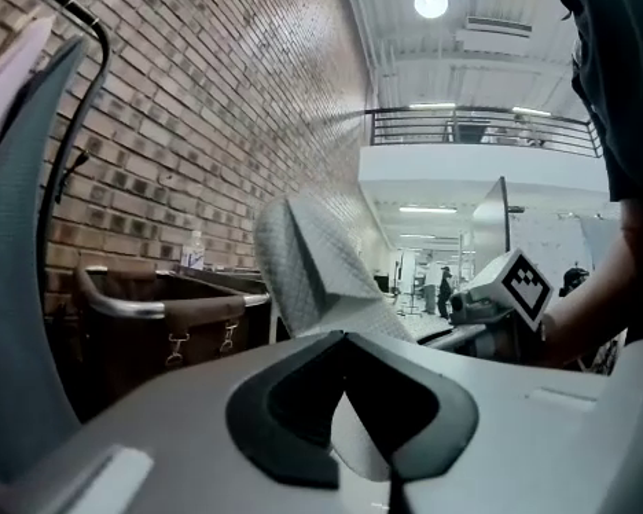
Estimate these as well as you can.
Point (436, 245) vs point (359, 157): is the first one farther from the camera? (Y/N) Y
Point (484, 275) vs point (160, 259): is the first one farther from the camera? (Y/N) N
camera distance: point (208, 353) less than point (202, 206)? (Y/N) Y
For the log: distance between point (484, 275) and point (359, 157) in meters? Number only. 3.280
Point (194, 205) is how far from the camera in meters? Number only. 0.725
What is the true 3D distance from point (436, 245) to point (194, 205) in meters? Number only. 5.268
